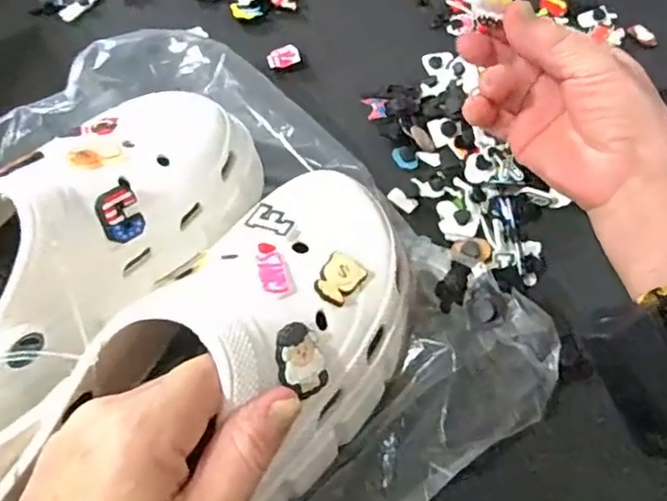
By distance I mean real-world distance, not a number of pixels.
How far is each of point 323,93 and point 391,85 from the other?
5.4 cm

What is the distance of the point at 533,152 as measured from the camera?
0.984 feet

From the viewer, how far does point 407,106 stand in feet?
1.401

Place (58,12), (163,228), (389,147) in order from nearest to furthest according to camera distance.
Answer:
(163,228) → (389,147) → (58,12)

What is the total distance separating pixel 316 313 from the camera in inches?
10.63

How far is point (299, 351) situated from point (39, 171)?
5.73 inches

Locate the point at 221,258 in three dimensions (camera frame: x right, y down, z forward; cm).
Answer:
(-4.9, 0.2, 27.8)

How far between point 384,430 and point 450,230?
13.2cm

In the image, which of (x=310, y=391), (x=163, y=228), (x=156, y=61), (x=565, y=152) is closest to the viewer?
(x=310, y=391)

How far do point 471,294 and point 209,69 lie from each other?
0.225 meters

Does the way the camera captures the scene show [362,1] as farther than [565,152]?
Yes

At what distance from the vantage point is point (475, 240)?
1.204 feet

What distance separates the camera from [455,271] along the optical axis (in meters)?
0.329

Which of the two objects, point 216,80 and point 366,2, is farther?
point 366,2

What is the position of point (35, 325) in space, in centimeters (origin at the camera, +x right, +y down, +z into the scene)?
(-12.7, 3.0, 27.9)

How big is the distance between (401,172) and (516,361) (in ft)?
0.491

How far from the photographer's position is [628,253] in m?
0.280

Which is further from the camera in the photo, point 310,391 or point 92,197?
point 92,197

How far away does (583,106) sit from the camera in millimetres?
267

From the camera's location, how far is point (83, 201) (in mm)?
279

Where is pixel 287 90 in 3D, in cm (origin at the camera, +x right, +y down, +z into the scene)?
(-3.5, -12.8, 45.9)

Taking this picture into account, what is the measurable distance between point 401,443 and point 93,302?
0.533 feet

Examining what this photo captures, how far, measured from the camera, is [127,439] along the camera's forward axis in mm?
203
